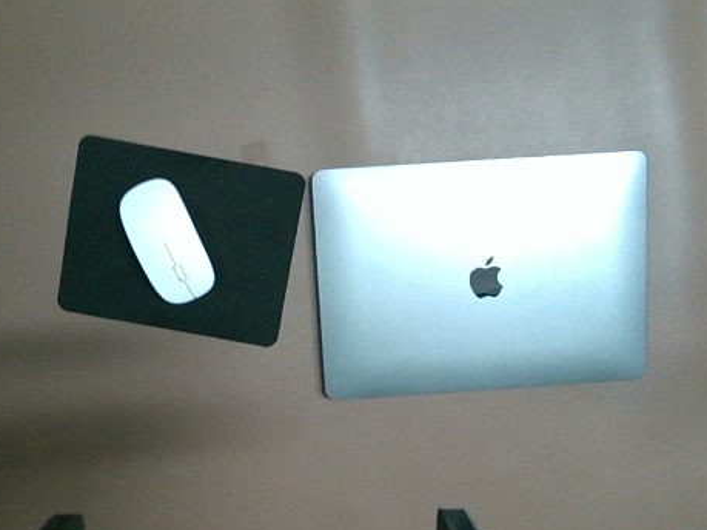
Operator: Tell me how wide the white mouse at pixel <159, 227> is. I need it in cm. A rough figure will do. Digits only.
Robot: 6
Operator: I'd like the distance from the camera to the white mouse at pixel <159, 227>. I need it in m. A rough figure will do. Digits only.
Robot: 0.52
